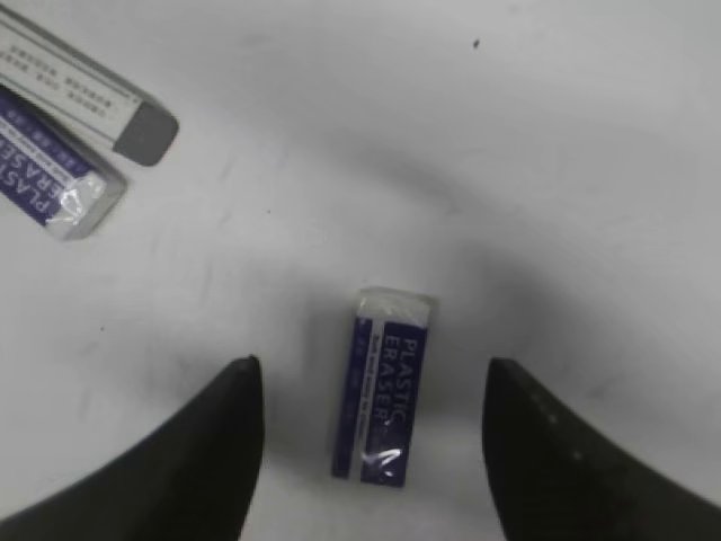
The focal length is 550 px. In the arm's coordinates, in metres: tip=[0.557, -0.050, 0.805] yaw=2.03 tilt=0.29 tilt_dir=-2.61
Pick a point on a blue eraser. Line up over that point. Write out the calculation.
Blue eraser: at (383, 387)
Where the gripper would land: (373, 380)
Error right in the image ≈ 0.002 m
Error up in the image ≈ -0.002 m
Image right, in the arm's axes = (cos(yaw), sin(yaw)) = (cos(2.03), sin(2.03)) = (-0.443, 0.896)
Image up, in the arm's axes = (-sin(yaw), cos(yaw)) = (-0.896, -0.443)
Move = error right × image right + error up × image up = 0.002 × (-0.443, 0.896) + (-0.002) × (-0.896, -0.443) = (0.001, 0.003) m
Goal = tip + move = (0.557, -0.050) + (0.001, 0.003) = (0.558, -0.047) m
Length of the move = √(0.001² + 0.003²) = 0.003 m
Lined up to begin with (within 0.02 m)? 0.003 < 0.02, so yes
